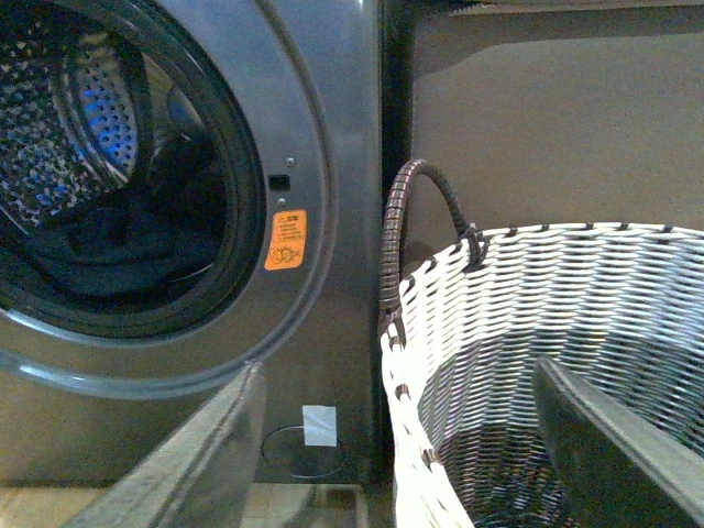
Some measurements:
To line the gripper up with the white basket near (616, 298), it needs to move 26 cm right.
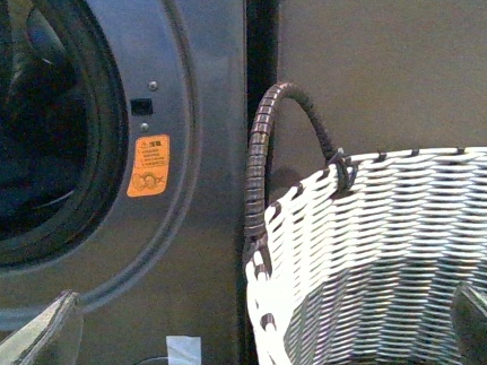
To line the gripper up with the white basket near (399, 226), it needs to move 17 cm right.
